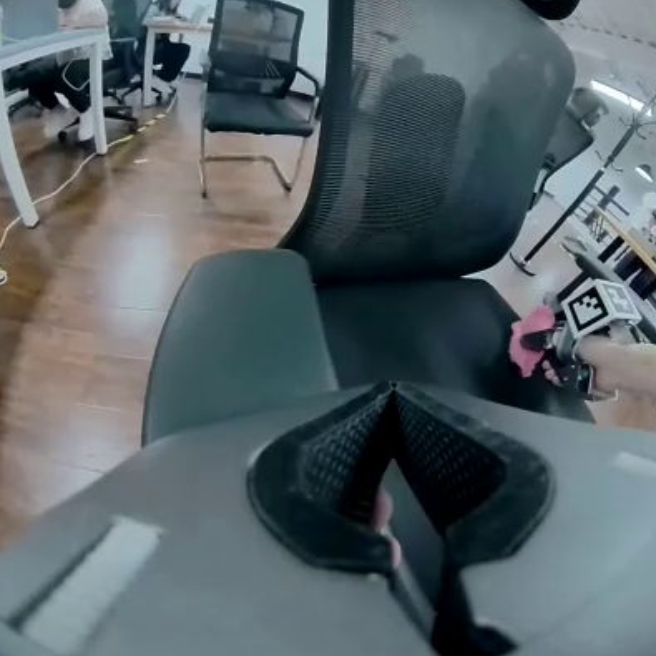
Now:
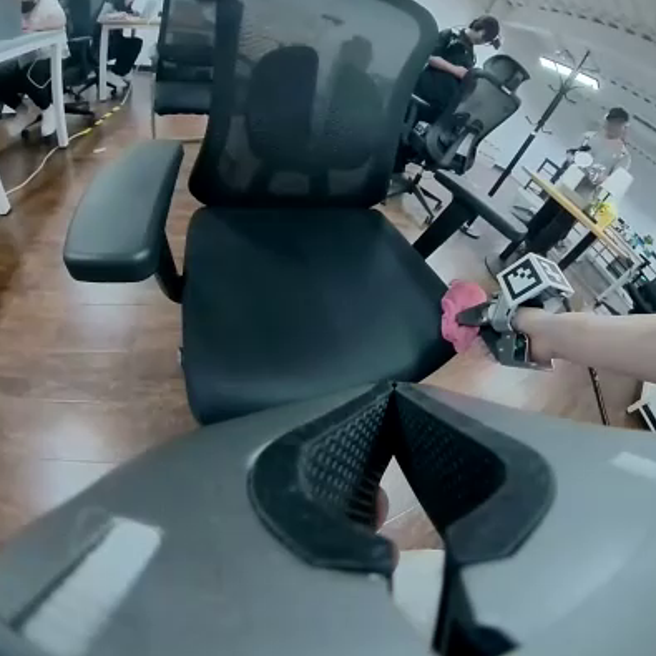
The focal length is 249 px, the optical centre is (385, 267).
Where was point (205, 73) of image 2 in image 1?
[255, 86]
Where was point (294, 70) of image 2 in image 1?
[436, 110]
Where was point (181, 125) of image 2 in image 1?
[232, 142]
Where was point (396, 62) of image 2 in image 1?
[539, 110]
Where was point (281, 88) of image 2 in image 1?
[417, 135]
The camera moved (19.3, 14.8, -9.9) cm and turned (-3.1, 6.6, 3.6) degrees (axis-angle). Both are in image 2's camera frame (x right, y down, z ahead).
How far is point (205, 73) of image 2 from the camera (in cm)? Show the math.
In image 1: (255, 86)
Lens distortion: too large to triangulate
Estimated depth ≈ 104.8 cm
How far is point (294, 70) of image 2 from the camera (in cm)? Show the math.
In image 1: (436, 110)
Lens distortion: too large to triangulate
Estimated depth ≈ 39.0 cm
